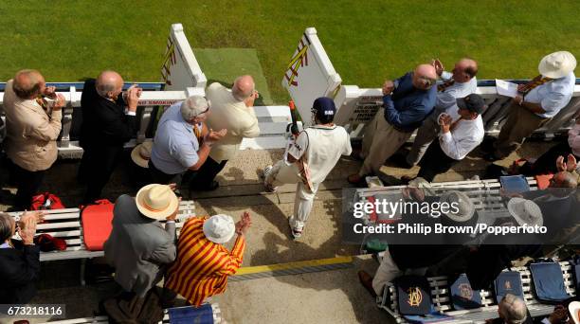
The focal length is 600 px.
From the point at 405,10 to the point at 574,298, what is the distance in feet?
21.6

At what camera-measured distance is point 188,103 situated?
5.68 metres

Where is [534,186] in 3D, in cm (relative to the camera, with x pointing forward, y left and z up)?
(776, -319, -31)

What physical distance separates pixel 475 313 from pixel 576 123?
120 inches

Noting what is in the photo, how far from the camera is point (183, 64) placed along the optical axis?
7.40 metres

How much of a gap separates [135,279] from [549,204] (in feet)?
14.3

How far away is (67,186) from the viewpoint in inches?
272

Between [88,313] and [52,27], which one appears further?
[52,27]

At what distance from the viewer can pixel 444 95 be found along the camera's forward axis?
7.42 m

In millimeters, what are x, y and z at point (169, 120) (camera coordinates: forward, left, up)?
(5812, 1178, 402)

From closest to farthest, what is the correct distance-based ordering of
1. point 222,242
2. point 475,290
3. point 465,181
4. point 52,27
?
point 222,242
point 475,290
point 465,181
point 52,27

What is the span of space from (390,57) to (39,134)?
21.6ft

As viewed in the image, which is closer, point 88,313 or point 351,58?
point 88,313

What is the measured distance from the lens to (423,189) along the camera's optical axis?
700cm

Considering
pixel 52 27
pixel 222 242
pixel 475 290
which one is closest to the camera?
pixel 222 242

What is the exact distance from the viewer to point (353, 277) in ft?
22.2

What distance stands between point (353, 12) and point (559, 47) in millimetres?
4139

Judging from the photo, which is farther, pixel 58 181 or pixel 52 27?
pixel 52 27

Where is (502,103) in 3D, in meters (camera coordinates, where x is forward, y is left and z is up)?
(8.33, -2.97, 0.81)

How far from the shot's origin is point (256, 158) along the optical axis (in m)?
7.80

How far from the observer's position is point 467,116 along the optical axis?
6.83 m

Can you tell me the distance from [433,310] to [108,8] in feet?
23.1

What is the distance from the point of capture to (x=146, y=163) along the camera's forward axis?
6.79 meters
